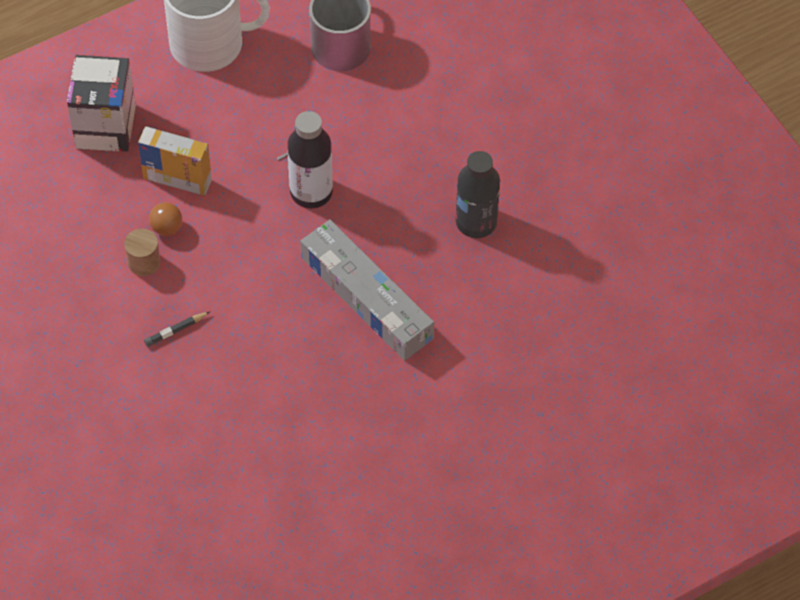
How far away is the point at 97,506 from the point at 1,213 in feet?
1.36

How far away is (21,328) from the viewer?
9.576ft

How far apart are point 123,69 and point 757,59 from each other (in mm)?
1355

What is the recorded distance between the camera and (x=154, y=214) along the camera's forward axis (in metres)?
2.96

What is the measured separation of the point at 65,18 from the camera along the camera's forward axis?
13.226 ft

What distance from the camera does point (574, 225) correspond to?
9.833 ft

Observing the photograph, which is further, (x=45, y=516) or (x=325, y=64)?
(x=325, y=64)

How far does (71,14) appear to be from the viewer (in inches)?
158.88

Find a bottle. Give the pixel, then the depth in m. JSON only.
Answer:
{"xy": [310, 162], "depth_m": 2.922}

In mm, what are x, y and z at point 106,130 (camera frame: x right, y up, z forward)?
(-352, 204, 3011)

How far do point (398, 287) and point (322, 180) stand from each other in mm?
166

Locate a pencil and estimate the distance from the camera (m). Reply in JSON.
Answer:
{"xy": [173, 329], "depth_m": 2.908}

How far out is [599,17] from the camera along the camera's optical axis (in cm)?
315.7

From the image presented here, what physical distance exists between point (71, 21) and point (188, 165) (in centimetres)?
113.3

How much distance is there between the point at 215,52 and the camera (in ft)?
10.11

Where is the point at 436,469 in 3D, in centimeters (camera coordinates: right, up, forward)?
(4.1, -19.1, 282.8)

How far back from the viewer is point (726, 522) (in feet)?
9.17

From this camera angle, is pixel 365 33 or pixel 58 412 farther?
pixel 365 33

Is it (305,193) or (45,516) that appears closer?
(45,516)
